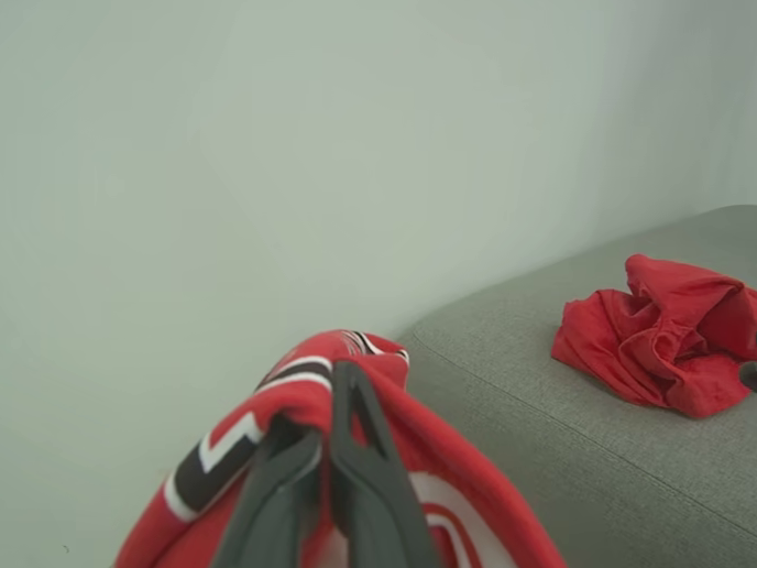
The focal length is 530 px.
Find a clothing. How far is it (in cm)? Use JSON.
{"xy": [657, 339], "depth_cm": 45.0}
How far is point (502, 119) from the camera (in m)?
0.67
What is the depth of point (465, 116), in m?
0.63
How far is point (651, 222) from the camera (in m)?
1.08
